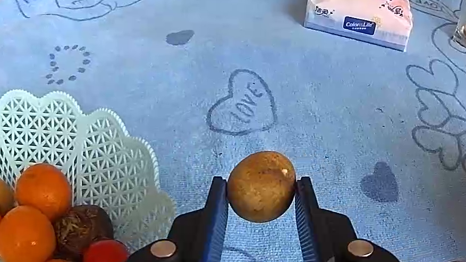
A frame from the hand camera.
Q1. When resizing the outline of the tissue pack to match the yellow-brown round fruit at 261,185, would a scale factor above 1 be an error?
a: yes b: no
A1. a

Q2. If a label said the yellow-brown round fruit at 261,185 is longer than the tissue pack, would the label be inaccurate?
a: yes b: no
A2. a

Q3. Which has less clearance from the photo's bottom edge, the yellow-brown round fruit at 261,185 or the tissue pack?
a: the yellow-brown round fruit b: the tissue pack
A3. a

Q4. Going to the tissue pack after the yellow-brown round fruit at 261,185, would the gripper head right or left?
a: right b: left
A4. a

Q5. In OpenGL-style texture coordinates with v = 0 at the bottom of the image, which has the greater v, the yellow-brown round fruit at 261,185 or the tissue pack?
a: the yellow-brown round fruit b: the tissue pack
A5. b

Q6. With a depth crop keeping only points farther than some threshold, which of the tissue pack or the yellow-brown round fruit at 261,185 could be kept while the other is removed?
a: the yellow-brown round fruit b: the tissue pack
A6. b

